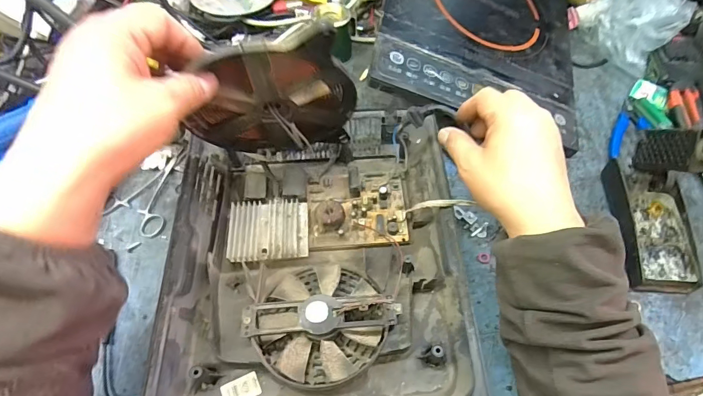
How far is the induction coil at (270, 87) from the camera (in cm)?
37.1
